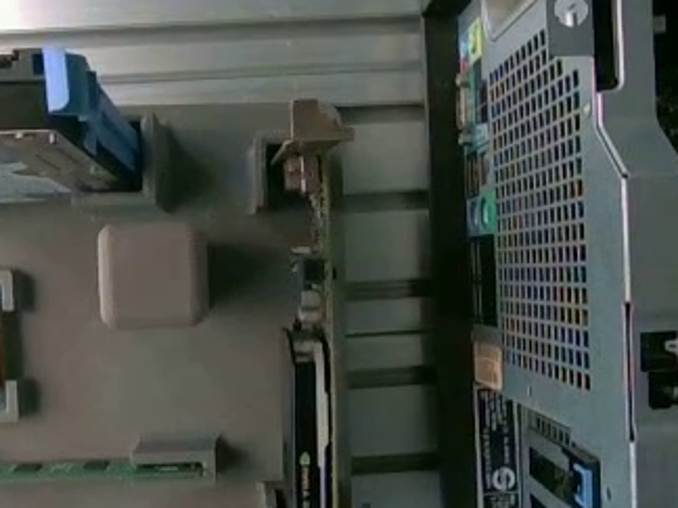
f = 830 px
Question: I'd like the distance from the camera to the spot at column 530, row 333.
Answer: 11.3 inches.

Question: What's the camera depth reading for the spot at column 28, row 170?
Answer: About 10.5 inches.

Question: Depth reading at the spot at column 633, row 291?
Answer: Looks like 8.3 inches.

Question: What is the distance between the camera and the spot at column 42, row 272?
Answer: About 14.0 inches from the camera.

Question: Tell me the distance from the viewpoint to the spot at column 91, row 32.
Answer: Looks like 14.5 inches.

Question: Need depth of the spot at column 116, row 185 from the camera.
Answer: Roughly 12.4 inches from the viewpoint.

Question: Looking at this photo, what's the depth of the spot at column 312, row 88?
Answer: Estimated at 14.8 inches.

